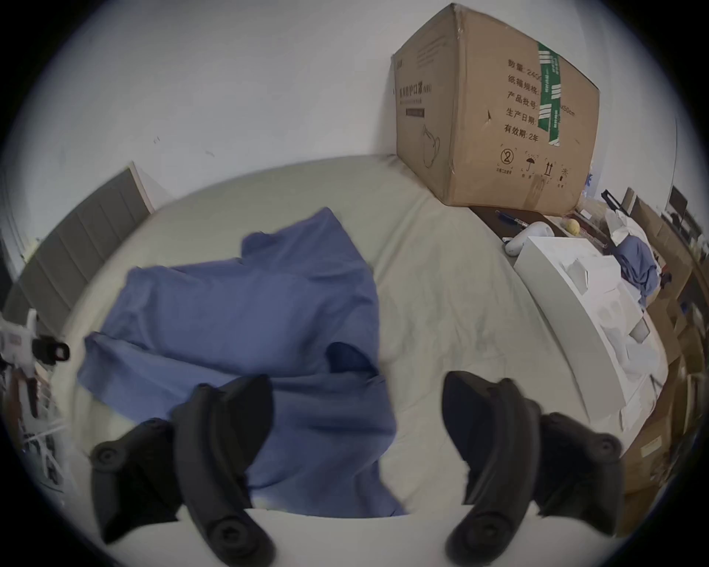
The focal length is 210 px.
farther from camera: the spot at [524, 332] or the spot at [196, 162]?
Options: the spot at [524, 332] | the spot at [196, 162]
the spot at [196, 162]
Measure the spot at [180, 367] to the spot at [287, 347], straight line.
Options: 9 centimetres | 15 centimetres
15 centimetres
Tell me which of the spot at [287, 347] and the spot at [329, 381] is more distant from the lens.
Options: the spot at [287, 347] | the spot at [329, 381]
the spot at [287, 347]
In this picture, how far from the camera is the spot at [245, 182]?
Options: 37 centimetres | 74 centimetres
74 centimetres
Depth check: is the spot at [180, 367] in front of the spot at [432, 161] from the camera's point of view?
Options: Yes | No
Yes
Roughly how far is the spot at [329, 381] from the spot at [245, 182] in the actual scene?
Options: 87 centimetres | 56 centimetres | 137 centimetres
87 centimetres
